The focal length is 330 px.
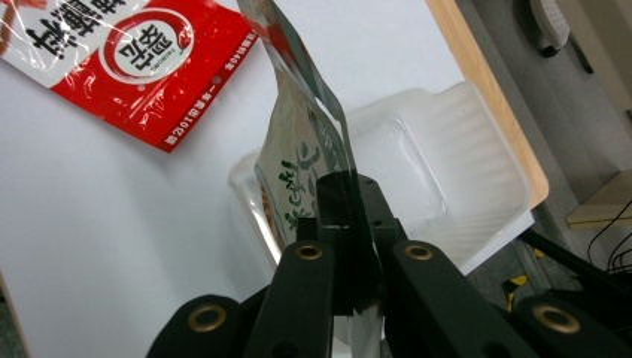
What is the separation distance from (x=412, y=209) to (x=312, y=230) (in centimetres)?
27.3

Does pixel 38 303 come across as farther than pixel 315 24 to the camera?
No

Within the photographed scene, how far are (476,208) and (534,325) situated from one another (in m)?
0.31

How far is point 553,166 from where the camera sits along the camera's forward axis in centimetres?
142.7

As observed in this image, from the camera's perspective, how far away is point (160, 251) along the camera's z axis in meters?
0.24

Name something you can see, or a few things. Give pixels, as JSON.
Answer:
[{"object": "clear plastic tray", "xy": [477, 149]}]

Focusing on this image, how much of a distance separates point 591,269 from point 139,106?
1.37m

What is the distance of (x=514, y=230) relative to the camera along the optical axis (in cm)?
39.4

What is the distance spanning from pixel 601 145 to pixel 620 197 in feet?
1.29

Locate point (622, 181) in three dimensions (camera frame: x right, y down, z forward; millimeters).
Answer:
(1401, 11, 1467)

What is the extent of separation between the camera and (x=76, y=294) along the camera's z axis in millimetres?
219

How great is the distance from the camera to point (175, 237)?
250mm

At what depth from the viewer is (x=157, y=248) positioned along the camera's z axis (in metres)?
0.24

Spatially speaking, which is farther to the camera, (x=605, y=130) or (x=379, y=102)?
(x=605, y=130)

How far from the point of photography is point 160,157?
261 millimetres

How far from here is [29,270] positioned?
0.21 meters

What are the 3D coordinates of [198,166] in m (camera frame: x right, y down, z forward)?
(-0.097, -0.010, 0.271)

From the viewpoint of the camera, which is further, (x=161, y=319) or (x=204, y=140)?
(x=204, y=140)
